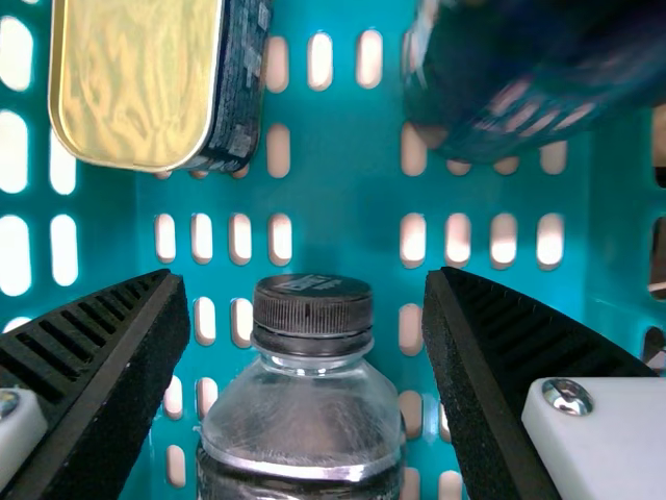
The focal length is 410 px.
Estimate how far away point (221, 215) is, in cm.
17.7
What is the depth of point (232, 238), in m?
0.178
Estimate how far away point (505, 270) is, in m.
0.164
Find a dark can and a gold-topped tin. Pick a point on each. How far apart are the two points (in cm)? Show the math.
Dark can: at (520, 83), depth: about 6.6 cm
Gold-topped tin: at (142, 83), depth: about 12.5 cm
Difference in the image plane: about 9.3 cm
Depth difference = 12.5 - 6.6 = 5.9 cm
Total distance = sqrt(difference in the image plane^2 + depth difference^2) = sqrt(9.3^2 + 5.9^2) = 11.0 cm
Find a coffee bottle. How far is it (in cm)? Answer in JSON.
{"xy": [302, 417], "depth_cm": 11.7}
